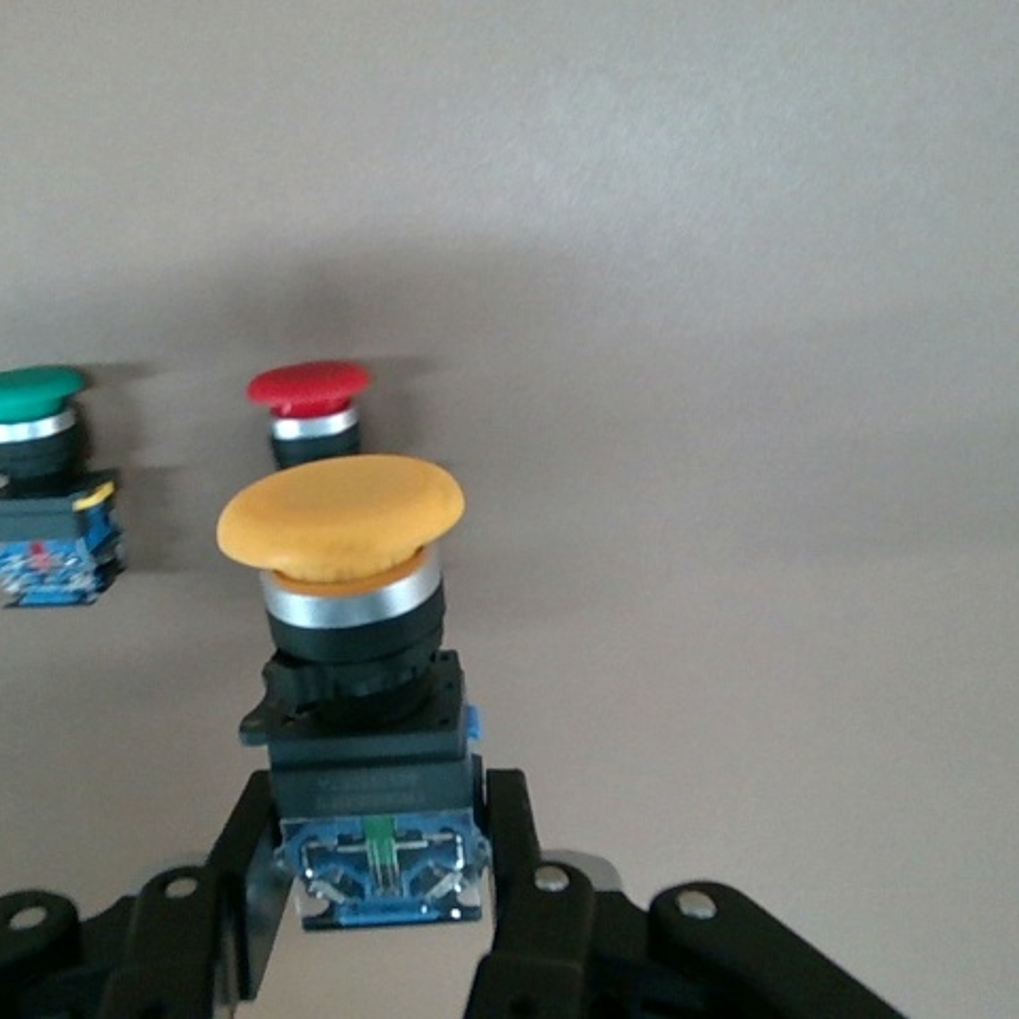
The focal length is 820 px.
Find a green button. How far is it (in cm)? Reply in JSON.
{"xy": [26, 393], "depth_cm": 25.7}
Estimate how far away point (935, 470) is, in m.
0.28
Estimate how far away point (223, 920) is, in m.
0.11
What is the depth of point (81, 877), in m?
0.35
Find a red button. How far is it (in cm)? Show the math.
Position in the image: (315, 387)
Edges: (247, 389), (361, 389)
Span in the image = 361 - 247 = 114 px
Real span ≈ 3.6 cm
Depth = focal length * real span / span in the image = 820 * 3.6 / 114 = 25.9 cm
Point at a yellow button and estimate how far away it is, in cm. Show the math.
Position in the image: (342, 519)
Edges: (219, 547), (461, 491)
Span in the image = sqrt((461 - 219)^2 + (547 - 491)^2) = 248 px
Real span ≈ 4.1 cm
Depth = focal length * real span / span in the image = 820 * 4.1 / 248 = 13.6 cm
